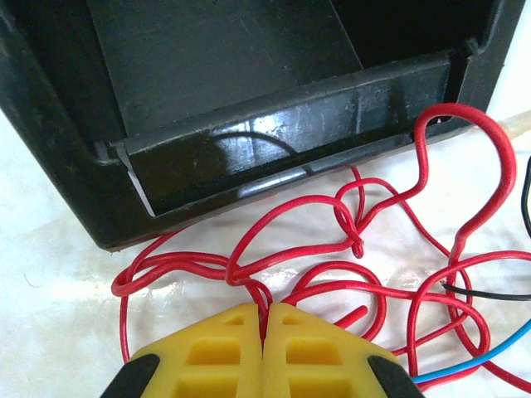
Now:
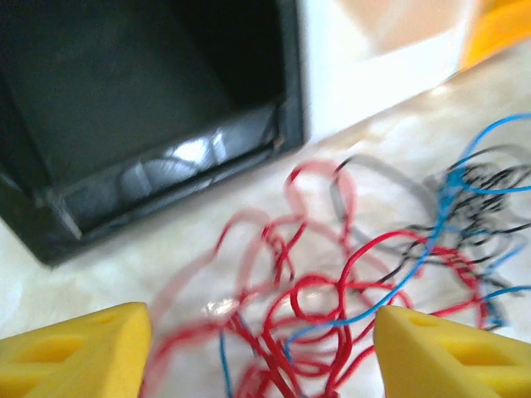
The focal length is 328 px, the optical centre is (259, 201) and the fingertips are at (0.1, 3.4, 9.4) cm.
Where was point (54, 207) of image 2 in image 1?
[124, 166]
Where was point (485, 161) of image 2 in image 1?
out of view
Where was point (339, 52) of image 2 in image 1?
out of view
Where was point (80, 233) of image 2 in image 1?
[152, 209]
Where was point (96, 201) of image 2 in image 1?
[181, 167]
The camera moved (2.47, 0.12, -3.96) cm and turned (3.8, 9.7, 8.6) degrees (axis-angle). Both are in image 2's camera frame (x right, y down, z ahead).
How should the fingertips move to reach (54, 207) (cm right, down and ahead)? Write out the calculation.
Match in image 1: (124, 166)
Lens distortion: small
Without the rotation = (124, 166) rotated by (-3.8, -9.7, -8.6) degrees = (52, 212)
Disparity in y = 212 - 207 = 5 px, too small to triangulate
Depth by eye ≈ 10.5 cm
Right of the camera = (x - centre x) × depth / focal length = (54 - 259) × 10.5 / 328 = -6.6 cm
Down from the camera = (y - centre y) × depth / focal length = (207 - 201) × 10.5 / 328 = 0.2 cm
Offset = (right, down, depth) - fingertips = (-6.6, 0.2, 10.5) - (0.1, 3.4, 9.4) = (-6.7, -3.2, 1.1) cm
Between the fingers? no
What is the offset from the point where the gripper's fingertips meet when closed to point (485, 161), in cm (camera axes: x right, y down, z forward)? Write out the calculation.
Match in image 1: out of view, so can't triangulate
Depth by eye ≈ 22.4 cm
Right of the camera ≈ 15.7 cm
Down from the camera ≈ -2.8 cm
Offset = (right, down, depth) - fingertips = (15.7, -2.8, 22.4) - (0.1, 3.4, 9.4) = (15.6, -6.2, 13.0) cm
Between the fingers? no
